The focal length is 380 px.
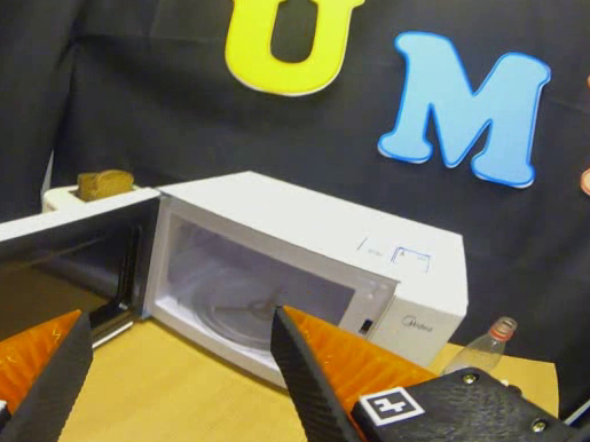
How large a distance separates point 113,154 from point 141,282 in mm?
596

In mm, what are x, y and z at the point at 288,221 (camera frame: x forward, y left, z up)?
(479, 8, -1)

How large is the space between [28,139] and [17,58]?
0.293m

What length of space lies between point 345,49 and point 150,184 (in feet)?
2.081

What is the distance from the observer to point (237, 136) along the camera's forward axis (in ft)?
2.811

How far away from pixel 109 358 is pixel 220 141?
63.0 centimetres

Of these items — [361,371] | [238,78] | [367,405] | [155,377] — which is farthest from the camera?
[238,78]

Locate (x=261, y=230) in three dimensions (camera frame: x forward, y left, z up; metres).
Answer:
(0.424, 0.038, -0.013)

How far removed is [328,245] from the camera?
42.2cm

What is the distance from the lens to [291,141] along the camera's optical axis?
0.821m

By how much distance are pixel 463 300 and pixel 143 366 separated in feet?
1.318

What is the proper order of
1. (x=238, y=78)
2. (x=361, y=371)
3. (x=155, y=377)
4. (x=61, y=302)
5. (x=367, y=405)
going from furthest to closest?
1. (x=238, y=78)
2. (x=155, y=377)
3. (x=61, y=302)
4. (x=361, y=371)
5. (x=367, y=405)

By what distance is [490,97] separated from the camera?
66.5cm

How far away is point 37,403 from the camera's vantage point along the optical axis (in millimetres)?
73

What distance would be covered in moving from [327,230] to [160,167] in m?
0.617

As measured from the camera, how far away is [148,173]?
36.39 inches

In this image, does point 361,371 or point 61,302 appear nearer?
point 361,371

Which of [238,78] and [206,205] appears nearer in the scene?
[206,205]

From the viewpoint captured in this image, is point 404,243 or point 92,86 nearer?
point 404,243

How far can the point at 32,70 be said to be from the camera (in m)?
0.782

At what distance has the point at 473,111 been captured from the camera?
684 mm

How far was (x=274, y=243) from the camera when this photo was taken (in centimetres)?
41.8

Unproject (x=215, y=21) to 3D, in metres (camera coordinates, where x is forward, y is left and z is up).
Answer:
(0.798, 0.172, 0.575)
